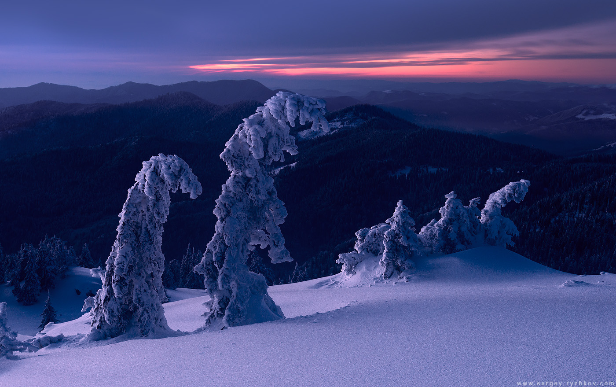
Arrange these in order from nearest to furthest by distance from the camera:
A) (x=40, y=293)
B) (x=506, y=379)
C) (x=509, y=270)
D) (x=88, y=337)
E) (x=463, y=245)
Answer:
(x=506, y=379), (x=88, y=337), (x=509, y=270), (x=463, y=245), (x=40, y=293)

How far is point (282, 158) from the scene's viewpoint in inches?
600

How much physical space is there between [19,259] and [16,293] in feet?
15.6

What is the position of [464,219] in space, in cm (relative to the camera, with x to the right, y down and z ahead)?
(1091, 177, 2495)

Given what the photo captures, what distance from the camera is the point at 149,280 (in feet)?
50.8

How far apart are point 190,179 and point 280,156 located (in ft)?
12.6

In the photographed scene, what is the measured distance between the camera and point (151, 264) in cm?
1523

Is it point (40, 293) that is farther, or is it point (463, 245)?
point (40, 293)

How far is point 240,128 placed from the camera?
15.2 metres

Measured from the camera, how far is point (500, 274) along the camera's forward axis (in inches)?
739

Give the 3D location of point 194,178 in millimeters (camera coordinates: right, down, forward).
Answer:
(-4449, -568, 14039)

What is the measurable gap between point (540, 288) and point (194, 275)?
56.5 m

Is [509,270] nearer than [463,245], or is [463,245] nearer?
[509,270]

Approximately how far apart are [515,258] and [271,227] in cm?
1475

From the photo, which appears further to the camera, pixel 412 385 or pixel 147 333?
pixel 147 333

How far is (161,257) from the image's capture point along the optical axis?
1541cm

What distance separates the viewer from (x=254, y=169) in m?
15.2

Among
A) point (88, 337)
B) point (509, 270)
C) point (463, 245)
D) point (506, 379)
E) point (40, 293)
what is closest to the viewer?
point (506, 379)

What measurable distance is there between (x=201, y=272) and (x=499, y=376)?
38.4 ft

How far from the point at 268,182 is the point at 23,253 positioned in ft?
165

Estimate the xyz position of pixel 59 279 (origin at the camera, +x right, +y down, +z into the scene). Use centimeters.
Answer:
(-3508, 1212, 5069)

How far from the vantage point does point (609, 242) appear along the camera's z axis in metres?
78.8

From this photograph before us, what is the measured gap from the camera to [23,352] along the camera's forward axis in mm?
13297
